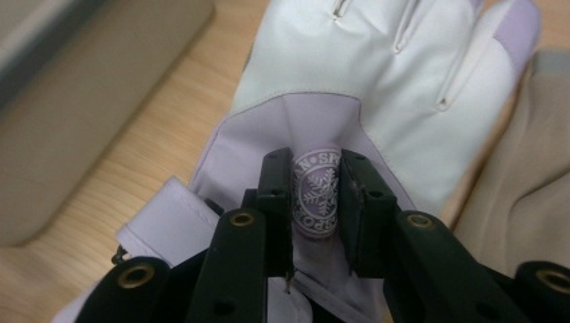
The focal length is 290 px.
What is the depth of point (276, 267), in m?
0.077
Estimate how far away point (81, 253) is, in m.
0.188
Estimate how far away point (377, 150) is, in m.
0.123
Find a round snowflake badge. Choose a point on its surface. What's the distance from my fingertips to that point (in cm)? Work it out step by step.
Where the fingertips would meet: pixel (307, 178), depth ~ 11.2 cm
Round snowflake badge: pixel (316, 193), depth ~ 9.7 cm
Ahead = object depth - fingertip depth = 9.7 - 11.2 = -1.5 cm
Right of the fingertips ~ 0.2 cm
Down from the fingertips ~ 0.4 cm
Total distance = sqrt(ahead**2 + right**2 + down**2) = sqrt((-1.5)**2 + 0.2**2 + 0.4**2) = 1.6 cm
